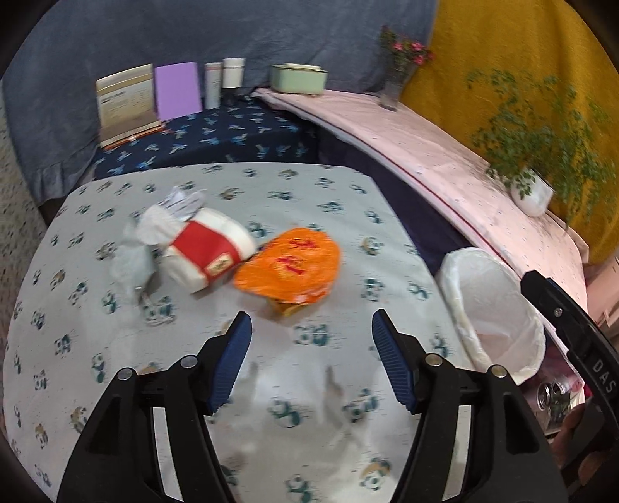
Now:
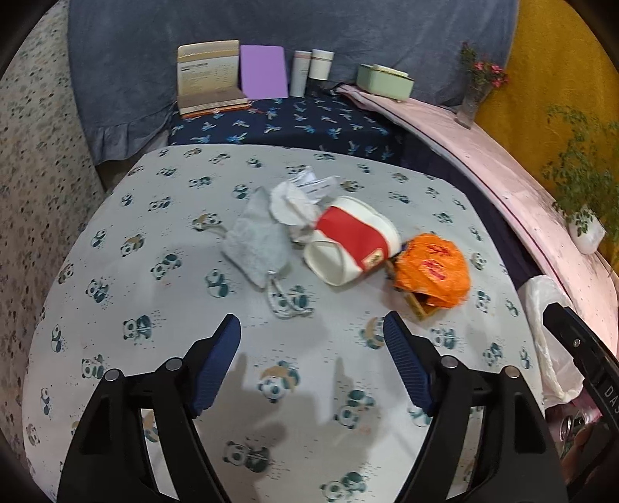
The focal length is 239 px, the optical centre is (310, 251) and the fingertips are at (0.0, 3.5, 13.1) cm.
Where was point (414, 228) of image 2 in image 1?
[291, 224]
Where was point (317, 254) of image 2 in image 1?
[172, 267]
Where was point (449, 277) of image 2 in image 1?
[309, 270]
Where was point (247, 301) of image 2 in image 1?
[127, 315]
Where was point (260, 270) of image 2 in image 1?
[131, 287]
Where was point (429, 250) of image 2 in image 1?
[290, 245]
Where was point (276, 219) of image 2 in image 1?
[141, 241]
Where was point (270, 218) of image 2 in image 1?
[138, 241]
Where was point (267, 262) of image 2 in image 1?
[135, 280]
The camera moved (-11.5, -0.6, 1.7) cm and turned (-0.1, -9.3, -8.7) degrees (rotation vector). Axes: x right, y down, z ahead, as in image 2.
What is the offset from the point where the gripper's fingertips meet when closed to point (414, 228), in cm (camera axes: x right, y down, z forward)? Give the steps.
Same point in image 1: (291, 224)
Lens distortion: too large to triangulate
Depth by eye ≈ 31.2 cm
Right of the camera ≈ 14.6 cm
Down from the camera ≈ -3.2 cm
From the fingertips = (right, down, depth) - fingertips = (14.6, -3.2, 31.2) - (0.0, 3.5, 13.1) = (14.6, -6.7, 18.1) cm
Between the fingers? no
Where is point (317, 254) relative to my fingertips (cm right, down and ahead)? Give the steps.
Same point in image 1: (172, 267)
Lens distortion: too large to triangulate
Depth by eye ≈ 22.5 cm
Right of the camera = (x - centre x) × depth / focal length = (317 - 310) × 22.5 / 239 = 0.7 cm
Down from the camera = (y - centre y) × depth / focal length = (254 - 251) × 22.5 / 239 = 0.3 cm
From the fingertips = (right, down, depth) - fingertips = (0.7, 0.3, 22.5) - (0.0, 3.5, 13.1) = (0.7, -3.2, 9.4) cm
Between the fingers? no
